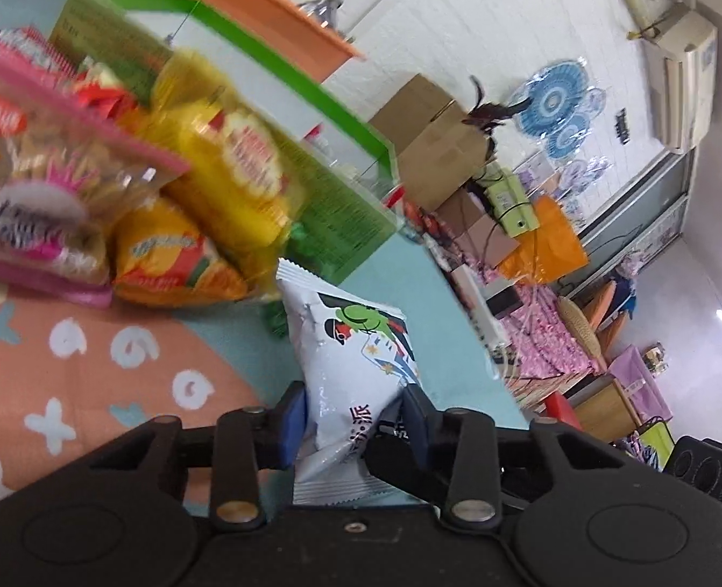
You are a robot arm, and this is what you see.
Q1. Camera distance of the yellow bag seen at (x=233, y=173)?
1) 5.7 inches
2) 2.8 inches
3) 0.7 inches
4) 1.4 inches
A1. 1) 5.7 inches

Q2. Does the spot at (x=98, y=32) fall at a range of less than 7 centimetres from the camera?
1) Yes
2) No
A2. 2) No

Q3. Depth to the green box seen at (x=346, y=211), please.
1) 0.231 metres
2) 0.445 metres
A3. 1) 0.231 metres

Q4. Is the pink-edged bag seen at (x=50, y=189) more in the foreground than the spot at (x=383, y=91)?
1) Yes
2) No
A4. 1) Yes

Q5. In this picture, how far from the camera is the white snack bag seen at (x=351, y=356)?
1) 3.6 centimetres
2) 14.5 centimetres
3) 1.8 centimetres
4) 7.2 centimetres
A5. 2) 14.5 centimetres

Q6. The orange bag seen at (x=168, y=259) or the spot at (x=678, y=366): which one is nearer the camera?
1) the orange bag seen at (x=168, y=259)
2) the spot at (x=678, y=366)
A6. 1) the orange bag seen at (x=168, y=259)

